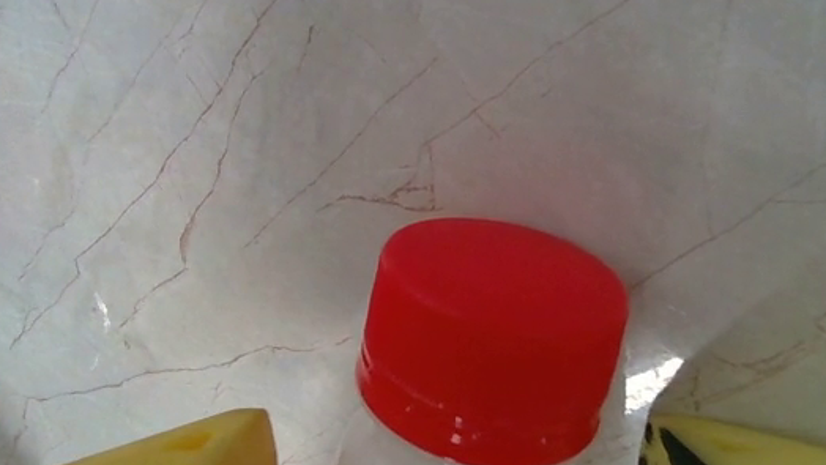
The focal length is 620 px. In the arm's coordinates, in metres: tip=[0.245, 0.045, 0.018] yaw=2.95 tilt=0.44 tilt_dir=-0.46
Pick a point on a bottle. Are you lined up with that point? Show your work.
Bottle: at (495, 323)
Spot straight below the gripper: (458, 440)
Gap right in the picture: about 0.013 m
Gap up in the picture: about 0.033 m
Picture right, in the arm's axes = (cos(yaw), sin(yaw)) = (cos(2.95), sin(2.95)) = (-0.982, 0.190)
Picture up, in the arm's axes = (-sin(yaw), cos(yaw)) = (-0.190, -0.982)
Move = gap right * picture right + gap up * picture up = 0.013 * (-0.982, 0.190) + 0.033 * (-0.190, -0.982) = (-0.019, -0.030) m
Target = tip + move = (0.245, 0.045) + (-0.019, -0.030) = (0.226, 0.015) m
Length of the move = sqrt((-0.019)^2 + (-0.030)^2) = 0.036 m
Lined up (within 0.02 m)? 0.036 >= 0.02, so no
